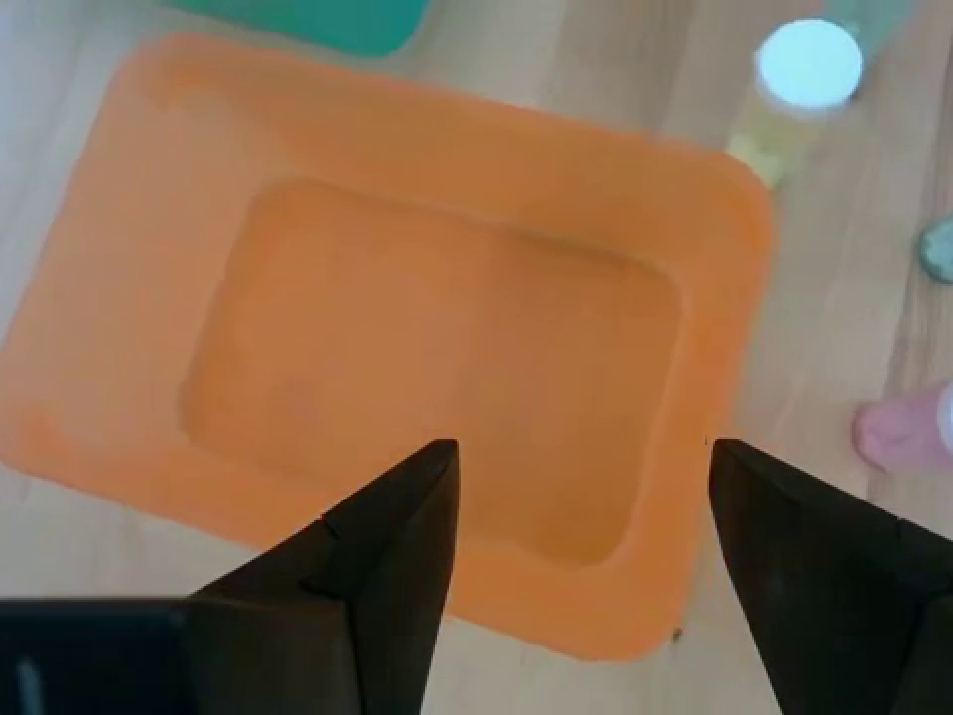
Which side of the gripper, from the camera's view, would a correct description put the small white-capped bottle at <809, 62> on, left or right? -> right
Pushing the small white-capped bottle at <809, 62> from its right side in the image, would it travel toward the edge or the middle of the photo? -> the middle
